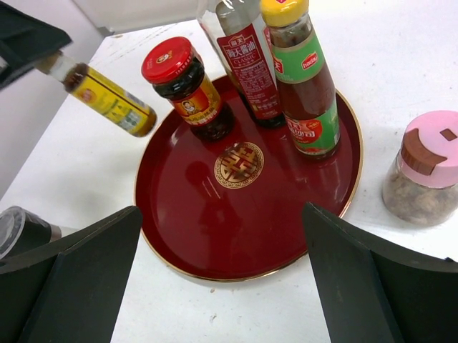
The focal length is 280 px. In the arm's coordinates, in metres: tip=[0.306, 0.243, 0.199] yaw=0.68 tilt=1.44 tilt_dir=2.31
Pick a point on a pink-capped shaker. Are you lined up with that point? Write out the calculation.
Pink-capped shaker: at (429, 168)
Going straight down, the gripper lands at: (294, 276)
Gap right in the picture ≈ 0.120 m
Gap up in the picture ≈ 0.040 m
Picture right, in the arm's axes = (cos(yaw), sin(yaw)) = (cos(0.68), sin(0.68)) = (0.778, 0.629)
Picture up, in the arm's axes = (-sin(yaw), cos(yaw)) = (-0.629, 0.778)
Move = gap right × picture right + gap up × picture up = 0.120 × (0.778, 0.629) + 0.040 × (-0.629, 0.778) = (0.068, 0.107) m
Target = tip + move = (0.306, 0.243) + (0.068, 0.107) = (0.374, 0.350) m
Length of the move = √(0.068² + 0.107²) = 0.127 m
Lined up (within 0.02 m)? 0.127 ≥ 0.02, so no
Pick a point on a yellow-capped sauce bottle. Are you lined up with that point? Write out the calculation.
Yellow-capped sauce bottle: at (304, 79)
Going straight down, the gripper lands at: (294, 276)
Gap right in the picture ≈ 0.055 m
Gap up in the picture ≈ 0.123 m
Picture right, in the arm's axes = (cos(yaw), sin(yaw)) = (cos(0.68), sin(0.68)) = (0.778, 0.629)
Picture up, in the arm's axes = (-sin(yaw), cos(yaw)) = (-0.629, 0.778)
Move = gap right × picture right + gap up × picture up = 0.055 × (0.778, 0.629) + 0.123 × (-0.629, 0.778) = (-0.035, 0.130) m
Target = tip + move = (0.306, 0.243) + (-0.035, 0.130) = (0.271, 0.373) m
Length of the move = √((-0.035)² + 0.130²) = 0.135 m
Lined up (within 0.02 m)? 0.135 ≥ 0.02, so no
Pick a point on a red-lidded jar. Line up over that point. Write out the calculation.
Red-lidded jar: at (184, 87)
Going straight down, the gripper lands at: (294, 276)
Gap right in the picture ≈ -0.073 m
Gap up in the picture ≈ 0.189 m
Picture right, in the arm's axes = (cos(yaw), sin(yaw)) = (cos(0.68), sin(0.68)) = (0.778, 0.629)
Picture up, in the arm's axes = (-sin(yaw), cos(yaw)) = (-0.629, 0.778)
Move = gap right × picture right + gap up × picture up = -0.073 × (0.778, 0.629) + 0.189 × (-0.629, 0.778) = (-0.176, 0.101) m
Target = tip + move = (0.306, 0.243) + (-0.176, 0.101) = (0.130, 0.344) m
Length of the move = √((-0.176)² + 0.101²) = 0.203 m
Lined up before the move (within 0.02 m)? 0.203 ≥ 0.02, so no
